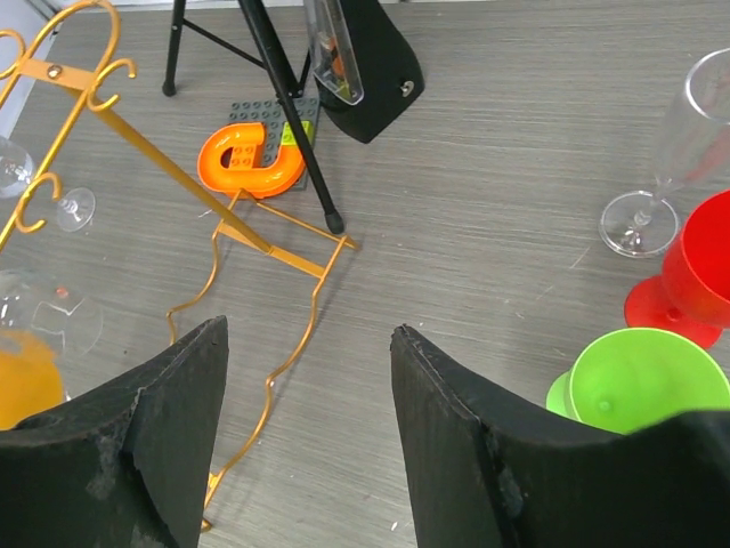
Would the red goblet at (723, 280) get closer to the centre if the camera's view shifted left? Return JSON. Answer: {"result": "no"}
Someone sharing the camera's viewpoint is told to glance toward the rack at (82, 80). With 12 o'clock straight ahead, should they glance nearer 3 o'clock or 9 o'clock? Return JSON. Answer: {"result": "9 o'clock"}
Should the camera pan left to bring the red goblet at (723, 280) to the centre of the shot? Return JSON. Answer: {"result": "no"}
